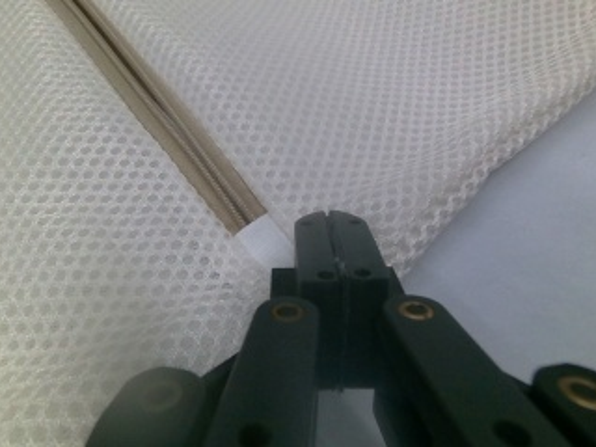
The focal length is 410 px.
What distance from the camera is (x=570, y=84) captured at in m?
0.13

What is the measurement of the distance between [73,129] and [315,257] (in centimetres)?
9.4

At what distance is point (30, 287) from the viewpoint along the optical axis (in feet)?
0.31

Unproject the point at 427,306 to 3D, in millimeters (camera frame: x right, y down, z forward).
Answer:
(22, 14, 69)

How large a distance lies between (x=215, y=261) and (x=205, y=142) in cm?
4.2

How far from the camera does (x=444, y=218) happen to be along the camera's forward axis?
0.10 metres

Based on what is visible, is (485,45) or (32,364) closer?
(32,364)

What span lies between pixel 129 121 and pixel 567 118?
0.14 meters

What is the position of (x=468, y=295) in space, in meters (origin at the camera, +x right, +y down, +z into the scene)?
(0.049, 0.021, 0.117)

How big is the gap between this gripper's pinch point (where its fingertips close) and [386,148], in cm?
3.5

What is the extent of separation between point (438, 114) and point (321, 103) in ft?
0.12

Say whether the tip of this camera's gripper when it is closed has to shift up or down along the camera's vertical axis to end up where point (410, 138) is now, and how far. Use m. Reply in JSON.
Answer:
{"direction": "up", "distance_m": 0.032}

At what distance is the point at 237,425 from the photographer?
4.6cm

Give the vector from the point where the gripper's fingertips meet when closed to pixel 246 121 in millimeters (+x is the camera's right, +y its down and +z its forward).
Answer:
(-23, -38, 12)

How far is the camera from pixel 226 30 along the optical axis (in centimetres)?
16.9

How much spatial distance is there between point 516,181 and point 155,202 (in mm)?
118

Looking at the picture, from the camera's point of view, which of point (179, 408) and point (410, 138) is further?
point (410, 138)

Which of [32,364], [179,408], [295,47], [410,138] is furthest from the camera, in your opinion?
[295,47]

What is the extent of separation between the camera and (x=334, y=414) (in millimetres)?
93

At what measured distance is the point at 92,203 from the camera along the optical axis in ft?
0.34

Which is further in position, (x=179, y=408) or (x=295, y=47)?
(x=295, y=47)

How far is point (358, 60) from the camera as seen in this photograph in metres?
0.16

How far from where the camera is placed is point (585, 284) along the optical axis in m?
0.12

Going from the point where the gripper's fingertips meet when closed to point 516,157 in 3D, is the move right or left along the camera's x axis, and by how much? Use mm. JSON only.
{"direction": "right", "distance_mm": 54}

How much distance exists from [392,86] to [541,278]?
7.9cm

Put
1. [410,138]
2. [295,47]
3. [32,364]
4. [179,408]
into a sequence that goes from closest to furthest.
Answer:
[179,408], [32,364], [410,138], [295,47]

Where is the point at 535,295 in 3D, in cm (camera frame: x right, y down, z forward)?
(6.7, 2.0, 11.5)
